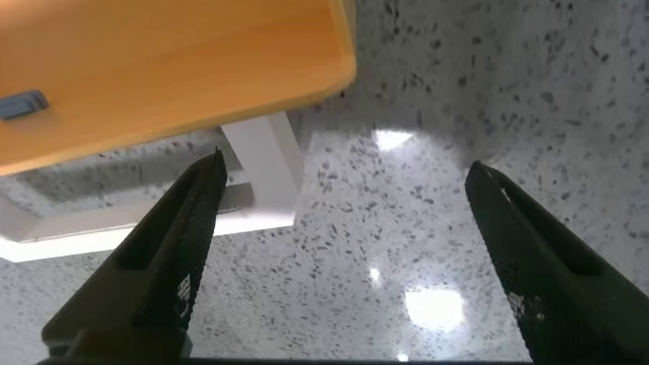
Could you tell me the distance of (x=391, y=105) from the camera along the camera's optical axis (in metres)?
0.119

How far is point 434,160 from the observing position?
5.14 inches

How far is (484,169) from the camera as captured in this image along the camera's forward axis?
11.2 centimetres

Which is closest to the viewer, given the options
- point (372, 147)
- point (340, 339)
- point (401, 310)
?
point (372, 147)

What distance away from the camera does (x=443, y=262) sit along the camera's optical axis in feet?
0.539

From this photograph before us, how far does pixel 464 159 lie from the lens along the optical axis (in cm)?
12.9

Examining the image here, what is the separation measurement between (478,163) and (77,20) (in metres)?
0.142

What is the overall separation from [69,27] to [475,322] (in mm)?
233

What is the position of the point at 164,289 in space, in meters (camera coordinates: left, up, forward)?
(0.034, -0.022, 0.071)

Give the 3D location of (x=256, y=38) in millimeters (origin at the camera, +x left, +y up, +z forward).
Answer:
(20, 46, 101)

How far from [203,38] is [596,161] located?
0.493ft

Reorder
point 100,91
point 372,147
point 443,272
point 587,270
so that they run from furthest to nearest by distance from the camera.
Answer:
point 443,272 > point 372,147 > point 100,91 > point 587,270

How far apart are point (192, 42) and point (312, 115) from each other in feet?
0.156

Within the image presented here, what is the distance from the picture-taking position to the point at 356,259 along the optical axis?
169 millimetres

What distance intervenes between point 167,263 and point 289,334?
16.9 centimetres

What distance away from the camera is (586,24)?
9.8 cm

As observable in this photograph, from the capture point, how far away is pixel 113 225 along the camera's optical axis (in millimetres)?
135

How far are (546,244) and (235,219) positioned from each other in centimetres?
9.7

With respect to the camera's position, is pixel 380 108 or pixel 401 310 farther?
pixel 401 310

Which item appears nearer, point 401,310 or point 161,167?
point 161,167

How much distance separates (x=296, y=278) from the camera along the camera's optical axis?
0.601 feet

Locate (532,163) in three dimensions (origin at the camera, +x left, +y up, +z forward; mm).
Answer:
(-82, 9, 127)
